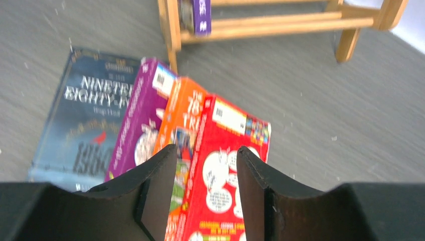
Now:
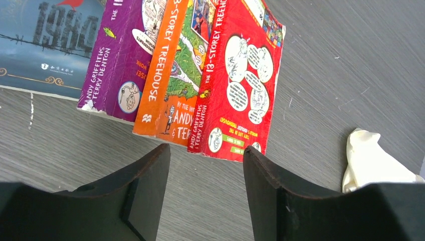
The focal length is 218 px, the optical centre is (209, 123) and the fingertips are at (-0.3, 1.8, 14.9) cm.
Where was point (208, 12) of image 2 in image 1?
[188, 141]
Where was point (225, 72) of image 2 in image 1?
[203, 185]
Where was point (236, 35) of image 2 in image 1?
[214, 152]
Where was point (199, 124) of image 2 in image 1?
[180, 231]
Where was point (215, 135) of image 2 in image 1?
[195, 238]
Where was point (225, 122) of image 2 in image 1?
[206, 224]
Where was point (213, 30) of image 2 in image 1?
[194, 152]
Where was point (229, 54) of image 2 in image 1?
[207, 170]
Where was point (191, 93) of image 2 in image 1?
[174, 206]
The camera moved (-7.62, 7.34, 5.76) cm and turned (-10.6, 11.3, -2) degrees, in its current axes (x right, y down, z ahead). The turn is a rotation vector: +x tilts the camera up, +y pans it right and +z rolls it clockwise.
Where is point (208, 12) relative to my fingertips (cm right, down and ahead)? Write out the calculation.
Same point in image 1: (188, 141)
Lens distortion: small
Corrected for the turn = (188, 141) rotated by (10.6, -11.3, 2) degrees = (143, 99)
Shift in y = 99 - 12 = 87 px
Pixels from centre = 99 - 123 = -24 px
Depth = (focal length * move down - pixels from centre * move ahead) / shift = (218 * 7.34 - (-24) * 5.76) / 87 = (1600.12 - (-138.24)) / 87 = 1738.36 / 87 = 20.0 cm
Right of the camera = (x - centre x) * depth / focal length = (208 - 209) * 20.0 / 218 = -0.1 cm
Down from the camera = (y - centre y) * depth / focal length = (12 - 123) * 20.0 / 218 = -10.2 cm
From the fingertips = (right, down, depth) - fingertips = (-0.1, -10.2, 20.0) - (-0.3, 1.8, 14.9) = (0.2, -12.0, 5.1) cm
Between the fingers? no
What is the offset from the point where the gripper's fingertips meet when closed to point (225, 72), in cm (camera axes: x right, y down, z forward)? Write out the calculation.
Same point in image 1: (203, 185)
Lens distortion: small
Corrected for the turn = (203, 185) rotated by (10.6, -11.3, 2) degrees = (159, 143)
Shift in y = 143 - 72 = 71 px
Pixels from centre = 143 - 123 = 20 px
Depth = (focal length * move down - pixels from centre * move ahead) / shift = (218 * 7.34 - 20 * 5.76) / 71 = (1600.12 - 115.2) / 71 = 1484.92 / 71 = 20.9 cm
Right of the camera = (x - centre x) * depth / focal length = (225 - 209) * 20.9 / 218 = 1.5 cm
Down from the camera = (y - centre y) * depth / focal length = (72 - 123) * 20.9 / 218 = -4.9 cm
From the fingertips = (right, down, depth) - fingertips = (1.5, -4.9, 20.9) - (-0.3, 1.8, 14.9) = (1.8, -6.7, 6.0) cm
Between the fingers? no
